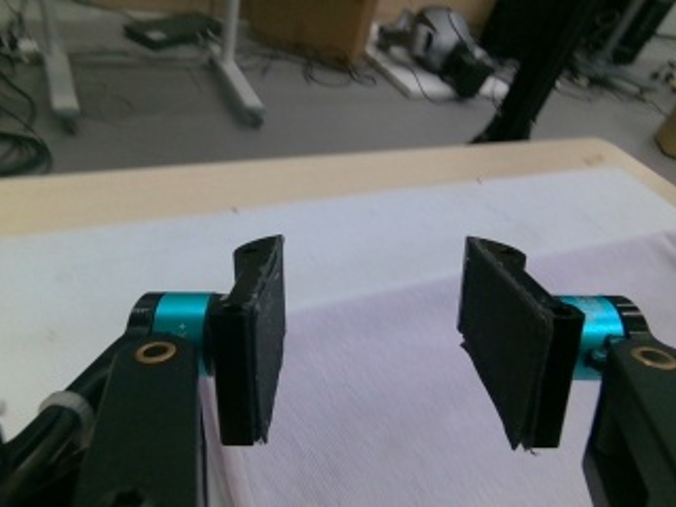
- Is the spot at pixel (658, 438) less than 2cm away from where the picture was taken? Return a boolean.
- False
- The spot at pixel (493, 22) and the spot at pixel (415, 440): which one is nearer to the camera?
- The spot at pixel (415, 440).
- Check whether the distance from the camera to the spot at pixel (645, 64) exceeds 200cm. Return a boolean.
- True
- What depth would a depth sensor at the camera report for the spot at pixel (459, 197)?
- 34cm.
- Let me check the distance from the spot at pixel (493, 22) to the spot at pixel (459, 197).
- 293cm.
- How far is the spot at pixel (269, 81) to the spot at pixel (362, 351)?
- 184cm.
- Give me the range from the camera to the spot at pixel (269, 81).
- 187cm.
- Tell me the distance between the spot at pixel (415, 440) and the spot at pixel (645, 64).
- 412cm.
